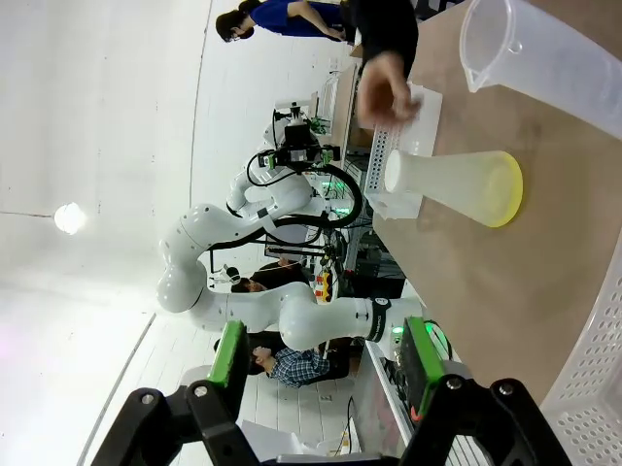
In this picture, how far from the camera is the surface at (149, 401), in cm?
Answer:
8.8 centimeters
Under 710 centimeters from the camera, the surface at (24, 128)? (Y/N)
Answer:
Y
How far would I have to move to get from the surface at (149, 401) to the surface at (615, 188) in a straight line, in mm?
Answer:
381 millimeters
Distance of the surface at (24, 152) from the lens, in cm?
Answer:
335.2 centimeters
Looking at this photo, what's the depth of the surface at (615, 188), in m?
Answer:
0.242 meters
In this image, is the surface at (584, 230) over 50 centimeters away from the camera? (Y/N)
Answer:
N
